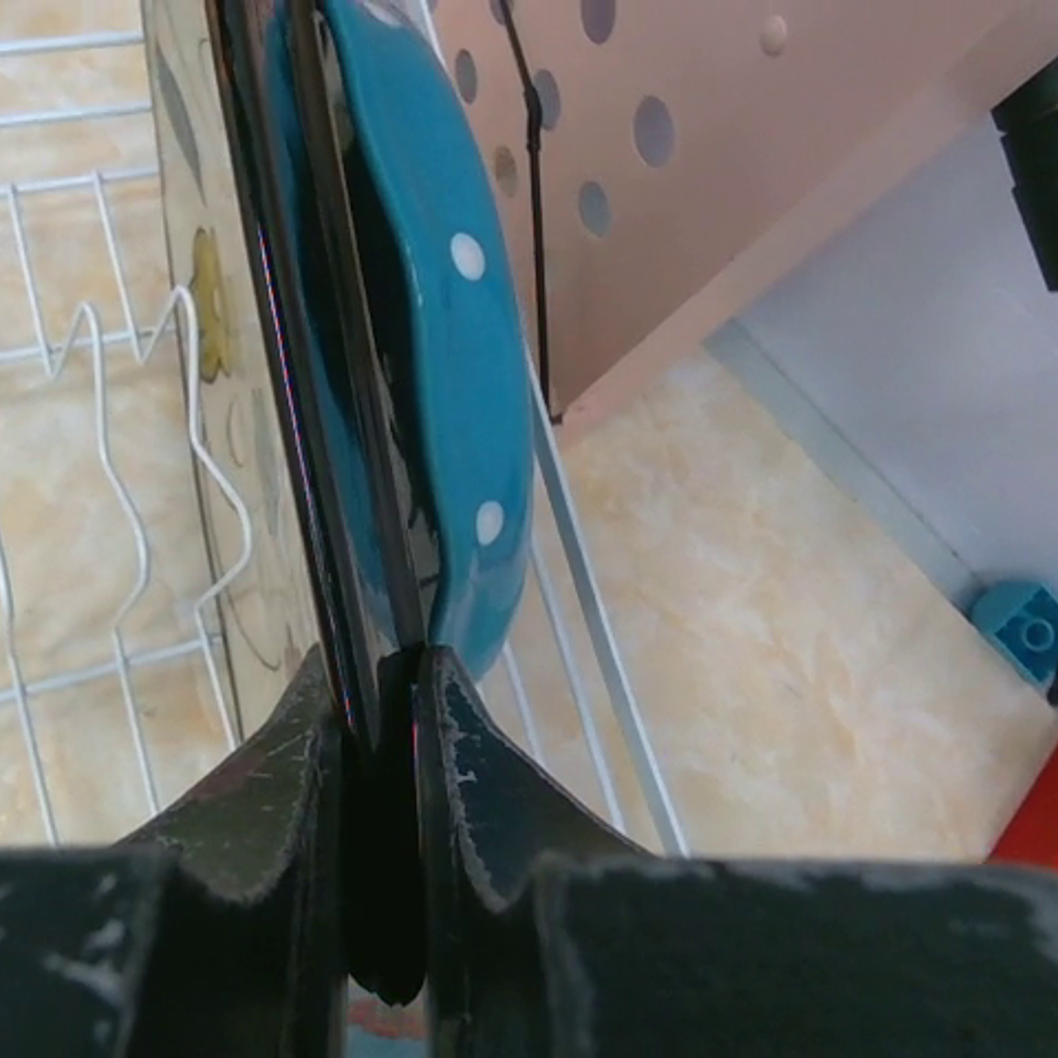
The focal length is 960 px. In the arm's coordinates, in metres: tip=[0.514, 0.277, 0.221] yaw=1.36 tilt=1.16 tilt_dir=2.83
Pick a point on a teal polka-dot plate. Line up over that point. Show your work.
Teal polka-dot plate: at (419, 309)
Where the gripper would land: (272, 744)
Offset right in the image ~ 0.003 m
Offset up in the image ~ 0.058 m
Image right, in the arm's axes = (cos(yaw), sin(yaw)) = (cos(1.36), sin(1.36)) = (0.209, 0.978)
Image up, in the arm's axes = (-sin(yaw), cos(yaw)) = (-0.978, 0.209)
Move = offset right * image right + offset up * image up = 0.003 * (0.209, 0.978) + 0.058 * (-0.978, 0.209) = (-0.056, 0.015) m
Goal = tip + move = (0.514, 0.277) + (-0.056, 0.015) = (0.458, 0.292) m
Length of the move = sqrt((-0.056)**2 + 0.015**2) = 0.058 m
Lined up before the move (within 0.02 m)? 0.058 >= 0.02, so no
